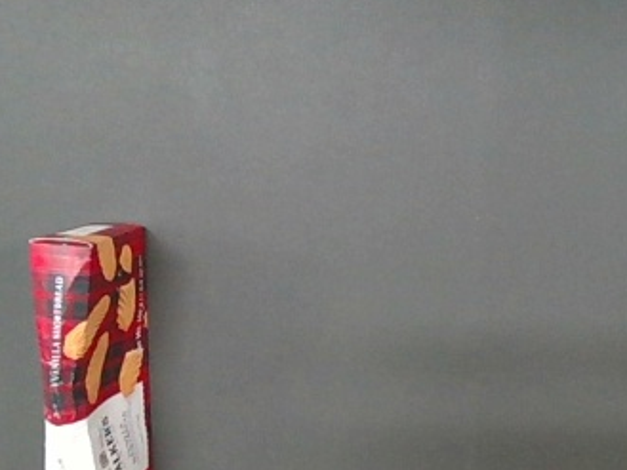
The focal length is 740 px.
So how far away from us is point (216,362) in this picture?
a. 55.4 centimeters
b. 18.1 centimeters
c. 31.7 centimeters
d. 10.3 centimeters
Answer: a
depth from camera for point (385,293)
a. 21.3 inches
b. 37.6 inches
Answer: a
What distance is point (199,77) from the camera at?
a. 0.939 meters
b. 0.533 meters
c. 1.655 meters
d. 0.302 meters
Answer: b
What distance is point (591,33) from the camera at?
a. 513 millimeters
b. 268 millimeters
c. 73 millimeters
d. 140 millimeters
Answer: a
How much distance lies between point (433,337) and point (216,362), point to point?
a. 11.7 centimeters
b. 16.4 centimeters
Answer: b
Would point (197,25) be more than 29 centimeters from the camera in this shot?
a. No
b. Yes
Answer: b
